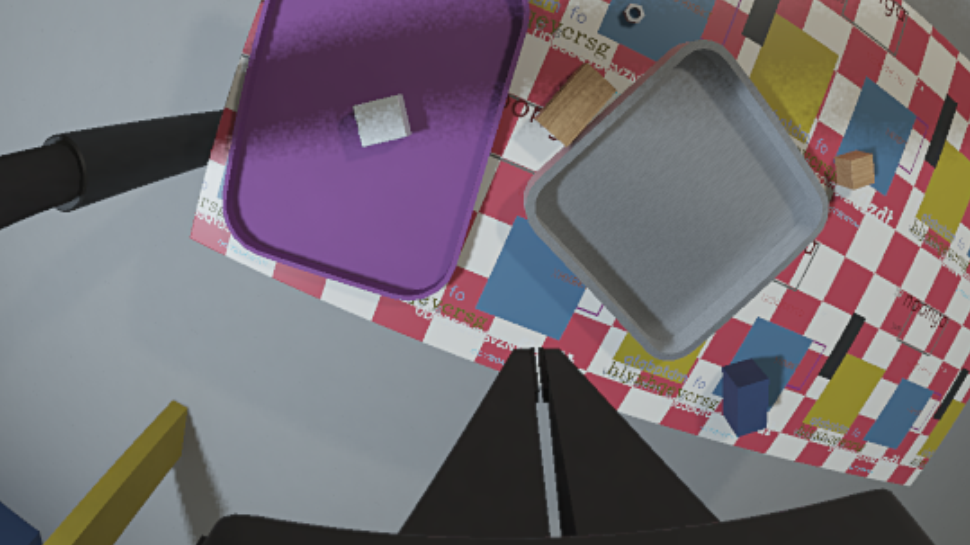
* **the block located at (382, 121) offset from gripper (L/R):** Left by 4in
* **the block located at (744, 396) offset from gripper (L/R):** Right by 9in
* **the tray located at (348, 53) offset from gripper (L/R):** Left by 6in
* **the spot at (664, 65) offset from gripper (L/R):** Right by 5in
